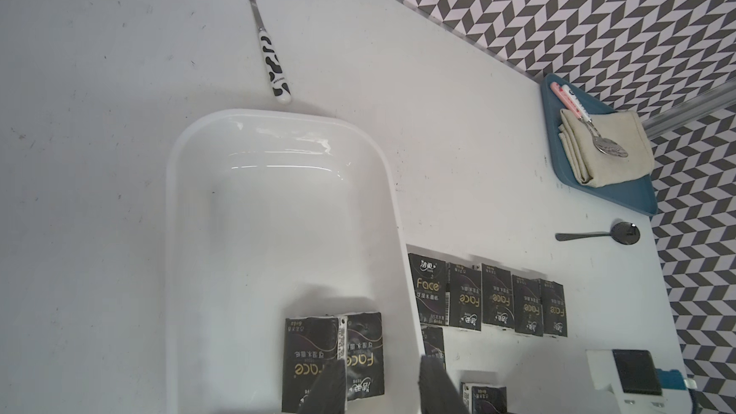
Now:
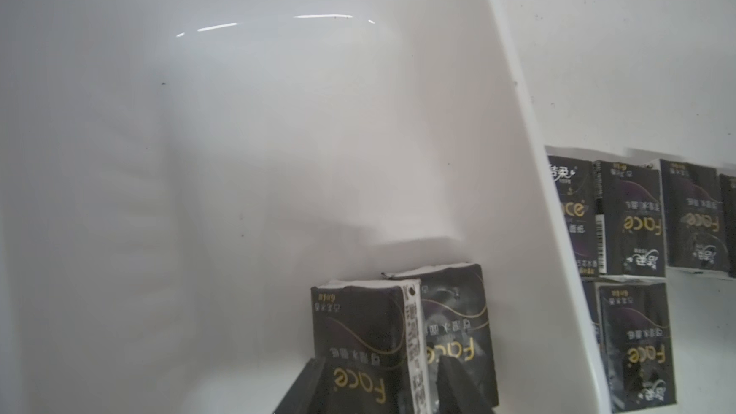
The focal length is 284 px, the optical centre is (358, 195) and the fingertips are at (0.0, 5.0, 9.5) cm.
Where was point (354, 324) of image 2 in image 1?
[311, 337]
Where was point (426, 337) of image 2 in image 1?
[347, 350]
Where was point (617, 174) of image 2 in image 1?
[458, 271]
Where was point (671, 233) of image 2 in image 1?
[485, 305]
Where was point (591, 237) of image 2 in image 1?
[442, 303]
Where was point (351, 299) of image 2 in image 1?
[310, 324]
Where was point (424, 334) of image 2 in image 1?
[347, 347]
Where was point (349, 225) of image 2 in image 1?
[309, 285]
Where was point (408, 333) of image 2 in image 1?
[339, 343]
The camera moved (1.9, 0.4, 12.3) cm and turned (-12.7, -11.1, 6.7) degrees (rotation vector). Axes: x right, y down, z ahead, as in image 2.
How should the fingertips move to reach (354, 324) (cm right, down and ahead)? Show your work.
In image 1: (311, 337)
Lens distortion: small, but non-square pixels can throw off triangulation
Depth by eye ≈ 11.5 cm
Right of the camera ≈ -0.2 cm
Down from the camera ≈ 4.9 cm
From the fingertips = (right, down, depth) - fingertips = (-0.2, 4.9, 11.5) - (0.0, 5.0, 9.5) = (-0.2, -0.1, 2.0) cm
Between the fingers? no
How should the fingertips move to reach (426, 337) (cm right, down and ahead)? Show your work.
In image 1: (347, 350)
Lens distortion: small, but non-square pixels can throw off triangulation
Depth by eye ≈ 11.7 cm
Right of the camera ≈ 2.8 cm
Down from the camera ≈ 5.5 cm
From the fingertips = (right, down, depth) - fingertips = (2.8, 5.5, 11.7) - (0.0, 5.0, 9.5) = (2.8, 0.5, 2.2) cm
Between the fingers? no
